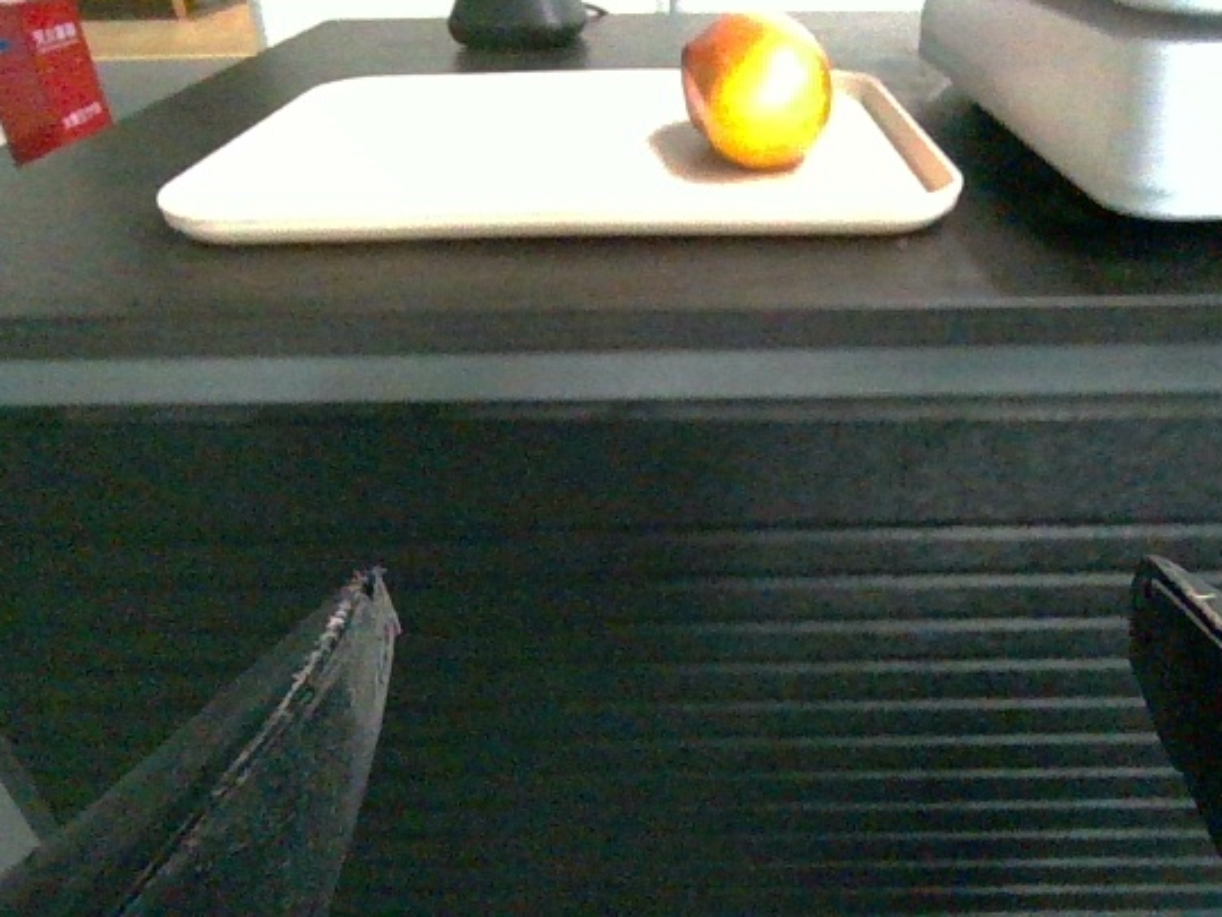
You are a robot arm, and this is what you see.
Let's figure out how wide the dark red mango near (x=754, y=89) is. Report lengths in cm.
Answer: 6.3 centimeters
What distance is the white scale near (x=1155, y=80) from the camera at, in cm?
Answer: 27.7 centimeters
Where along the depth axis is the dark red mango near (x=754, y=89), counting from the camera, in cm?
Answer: 36.5 centimeters
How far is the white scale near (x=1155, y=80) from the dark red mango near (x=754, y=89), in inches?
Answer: 5.8 inches
